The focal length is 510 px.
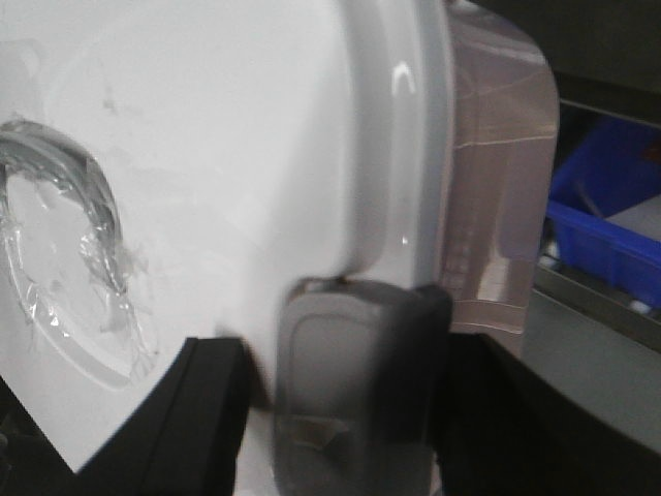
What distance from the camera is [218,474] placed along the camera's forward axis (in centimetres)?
7.8

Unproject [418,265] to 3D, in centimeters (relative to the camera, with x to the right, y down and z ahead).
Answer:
(1.6, 0.6, 9.1)

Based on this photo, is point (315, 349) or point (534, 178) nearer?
point (315, 349)

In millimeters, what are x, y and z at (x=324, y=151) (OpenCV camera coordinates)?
(-1, -14, 90)

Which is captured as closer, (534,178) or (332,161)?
(332,161)

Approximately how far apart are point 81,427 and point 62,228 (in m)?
0.098

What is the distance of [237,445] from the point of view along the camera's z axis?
3.81 inches

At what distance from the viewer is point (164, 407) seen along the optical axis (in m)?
0.083

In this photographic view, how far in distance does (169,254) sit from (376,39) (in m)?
0.078

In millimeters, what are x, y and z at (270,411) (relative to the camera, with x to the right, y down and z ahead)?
(-12, 38, 108)

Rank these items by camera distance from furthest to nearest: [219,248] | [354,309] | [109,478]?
[219,248], [354,309], [109,478]

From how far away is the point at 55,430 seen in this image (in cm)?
24.0

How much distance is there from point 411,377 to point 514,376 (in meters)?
0.017

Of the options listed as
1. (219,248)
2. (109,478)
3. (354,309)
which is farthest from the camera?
(219,248)

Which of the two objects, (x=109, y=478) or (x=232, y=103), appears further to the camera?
(x=232, y=103)

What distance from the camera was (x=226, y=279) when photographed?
117mm

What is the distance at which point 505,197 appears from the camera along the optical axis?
0.113 meters

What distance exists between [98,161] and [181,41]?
5.1 cm

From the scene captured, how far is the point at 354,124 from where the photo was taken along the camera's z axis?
0.085 metres

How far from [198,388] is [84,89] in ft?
0.291

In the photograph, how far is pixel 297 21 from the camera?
3.38 inches

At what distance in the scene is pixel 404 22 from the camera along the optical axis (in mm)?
81

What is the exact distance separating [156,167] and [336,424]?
73 mm
